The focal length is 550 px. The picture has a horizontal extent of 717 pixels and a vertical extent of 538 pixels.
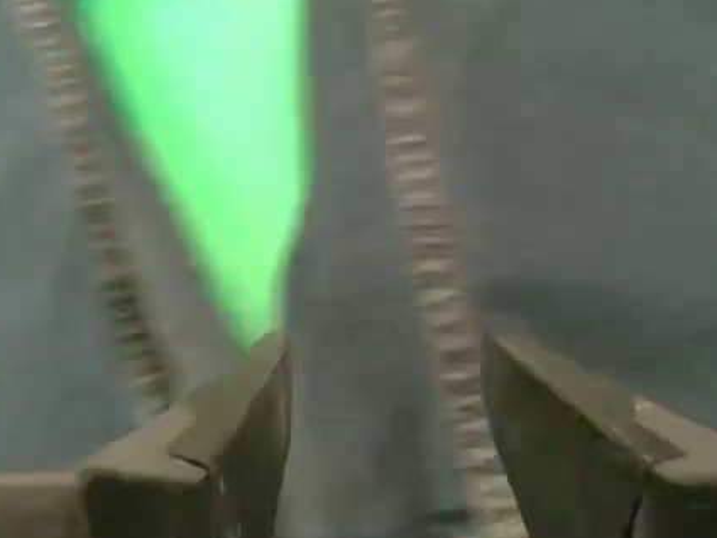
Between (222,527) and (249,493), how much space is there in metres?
0.011

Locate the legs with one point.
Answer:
[349,308]

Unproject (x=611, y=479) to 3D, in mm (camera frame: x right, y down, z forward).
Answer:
(30, 25, 66)

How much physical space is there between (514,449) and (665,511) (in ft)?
0.115

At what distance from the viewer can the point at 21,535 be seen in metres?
0.034

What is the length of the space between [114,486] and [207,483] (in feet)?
0.065

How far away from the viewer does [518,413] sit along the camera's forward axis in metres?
0.090

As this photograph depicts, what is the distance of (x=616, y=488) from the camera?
65mm

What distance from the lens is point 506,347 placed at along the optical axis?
0.313 ft

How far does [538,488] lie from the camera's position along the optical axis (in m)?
0.084

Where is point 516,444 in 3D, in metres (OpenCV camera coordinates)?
(0.026, 0.029, 0.090)

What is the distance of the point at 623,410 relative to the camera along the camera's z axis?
0.238 ft

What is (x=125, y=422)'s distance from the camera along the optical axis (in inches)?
7.22

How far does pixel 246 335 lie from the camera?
193mm
